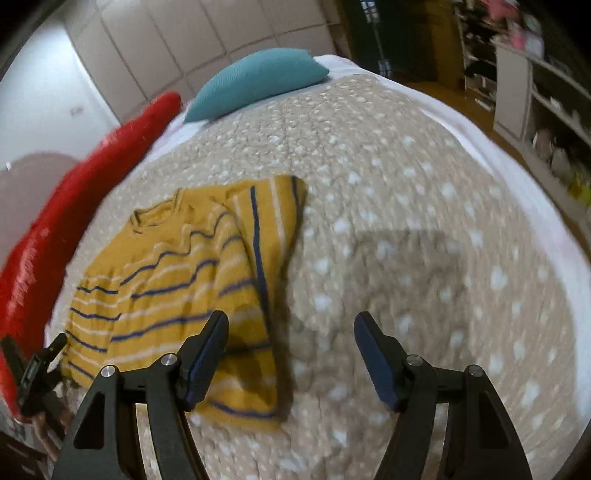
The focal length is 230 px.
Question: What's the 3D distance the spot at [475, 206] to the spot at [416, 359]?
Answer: 5.9 inches.

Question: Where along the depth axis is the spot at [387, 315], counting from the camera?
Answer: 5.0 inches.

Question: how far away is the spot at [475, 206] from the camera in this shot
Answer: 5.6 inches.

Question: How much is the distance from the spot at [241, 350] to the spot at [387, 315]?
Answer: 3.6 inches.

